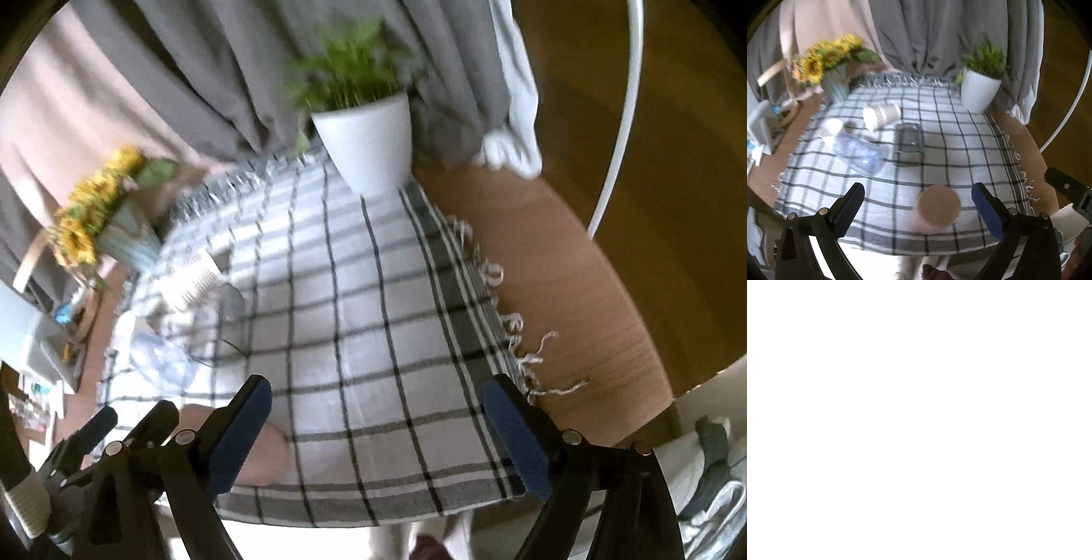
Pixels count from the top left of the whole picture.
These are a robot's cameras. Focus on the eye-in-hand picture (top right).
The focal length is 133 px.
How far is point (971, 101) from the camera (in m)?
0.420
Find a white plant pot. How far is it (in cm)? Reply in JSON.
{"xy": [979, 93], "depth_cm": 37.6}
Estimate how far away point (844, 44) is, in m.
0.299
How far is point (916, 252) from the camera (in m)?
0.185
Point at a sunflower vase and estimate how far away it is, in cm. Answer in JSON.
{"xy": [833, 84], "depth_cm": 37.8}
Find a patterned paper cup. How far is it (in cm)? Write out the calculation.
Position in the image: (882, 115)
Edges: (879, 105), (884, 126)
Apparent size = √((884 - 879)² + (126 - 105)²) = 22 px
Physical size ≈ 5.8 cm
Distance = focal length × physical size / apparent size = 133 × 5.8 / 22 = 35.1 cm
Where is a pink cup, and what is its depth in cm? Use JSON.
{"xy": [936, 207], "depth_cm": 14.7}
